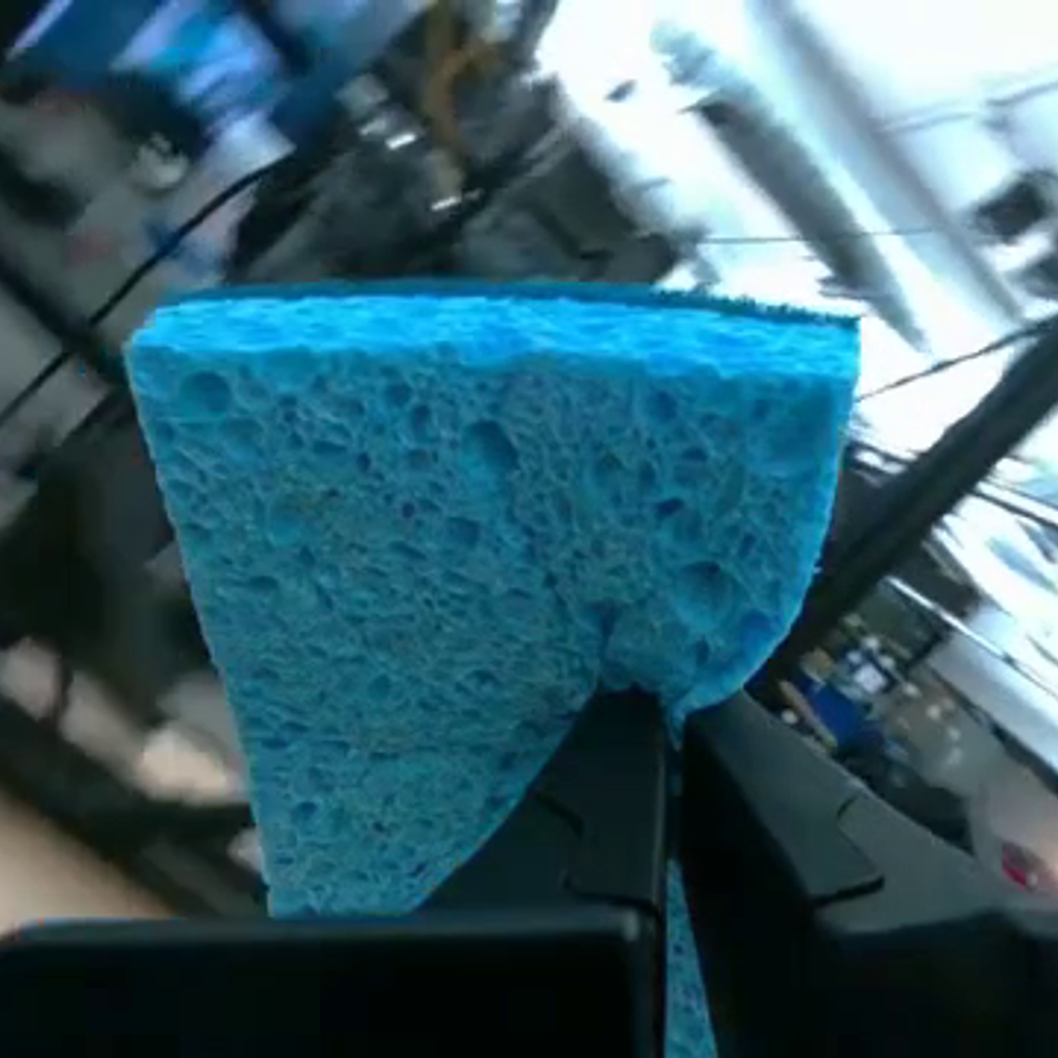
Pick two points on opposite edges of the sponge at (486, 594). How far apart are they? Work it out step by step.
Actual size ≈ 6.5 cm
Opposite edges: (196, 604), (807, 584)
Size in the image = √((807 - 196)² + (604 - 584)²) = 611 px
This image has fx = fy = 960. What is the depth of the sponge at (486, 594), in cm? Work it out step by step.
Distance from the camera = focal length × actual size / size in the image = 960 × 6.5 / 611 = 10.2 cm
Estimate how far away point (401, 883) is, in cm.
11.8
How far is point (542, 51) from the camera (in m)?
4.531
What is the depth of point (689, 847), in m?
0.091
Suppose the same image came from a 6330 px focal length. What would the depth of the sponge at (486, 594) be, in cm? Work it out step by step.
Distance from the camera = focal length × actual size / size in the image = 6330 × 6.5 / 611 = 67.3 cm
